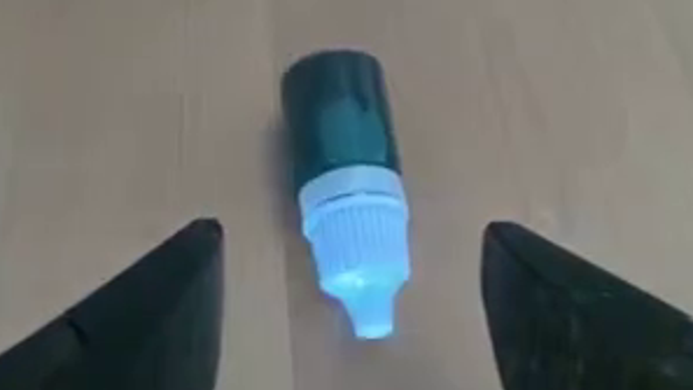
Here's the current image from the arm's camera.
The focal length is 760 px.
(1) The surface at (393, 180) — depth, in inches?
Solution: around 4.9 inches
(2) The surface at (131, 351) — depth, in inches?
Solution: around 2.7 inches
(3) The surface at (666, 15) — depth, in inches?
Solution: around 7.2 inches
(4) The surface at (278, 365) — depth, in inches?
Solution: around 4.8 inches
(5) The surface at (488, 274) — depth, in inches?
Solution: around 4.2 inches
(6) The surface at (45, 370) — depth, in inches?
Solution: around 2.5 inches
